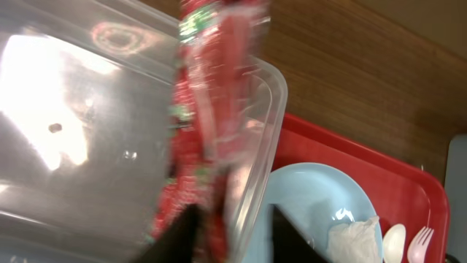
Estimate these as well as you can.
The Euclidean distance from the gripper fingertips to the red tray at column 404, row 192 is 316 mm.
To line up with the blue plate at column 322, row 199, the gripper must shift right.
The blue plate has a depth from the camera of 271 mm.
